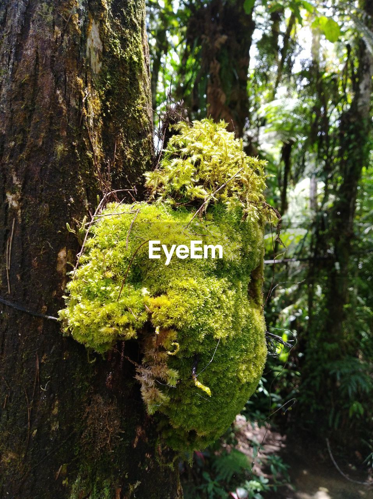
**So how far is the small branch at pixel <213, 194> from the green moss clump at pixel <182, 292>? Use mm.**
Around 120 mm.

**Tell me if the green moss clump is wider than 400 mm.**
No

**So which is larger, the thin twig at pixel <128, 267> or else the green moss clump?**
The green moss clump is bigger.

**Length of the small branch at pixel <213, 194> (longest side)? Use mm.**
Roughly 84 mm at its longest.

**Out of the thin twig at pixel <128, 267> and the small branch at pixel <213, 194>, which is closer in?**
The thin twig is closer to the camera.

